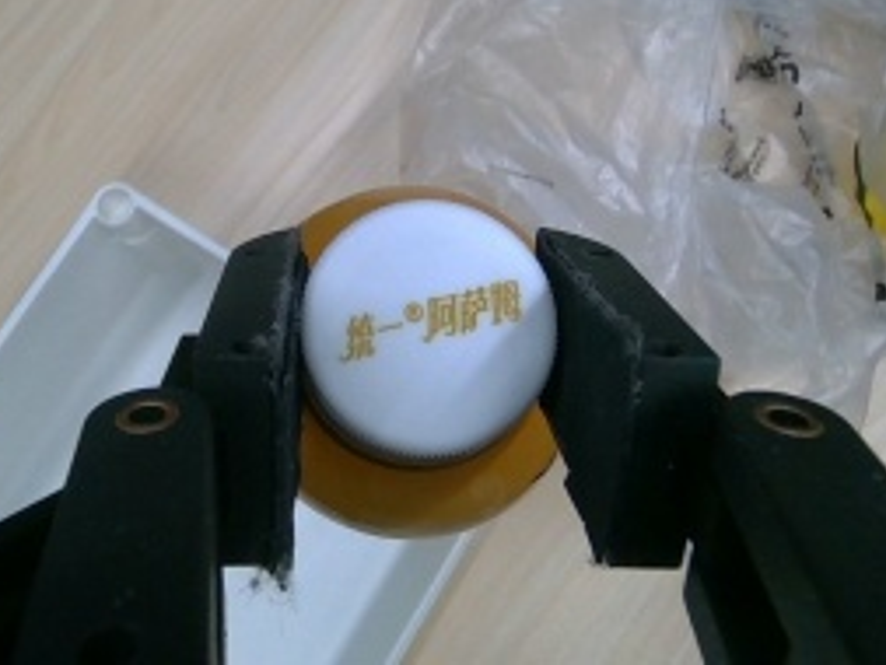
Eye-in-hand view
Prompt: hey, quick one: if someone slid the white cap located at (428, 306) over to the white tray located at (120, 295), would it be getting closer to the camera or farther from it?
A: closer B: farther
Response: B

Prompt: Okay, so there's the white cap located at (428, 306). Is the bag located at (705, 29) closer to the camera than that, or farther?
A: farther B: closer
Response: A

Prompt: Fingers open to 4.3 cm. Is the white cap located at (428, 306) narrow enough for them?
A: No B: Yes
Response: B

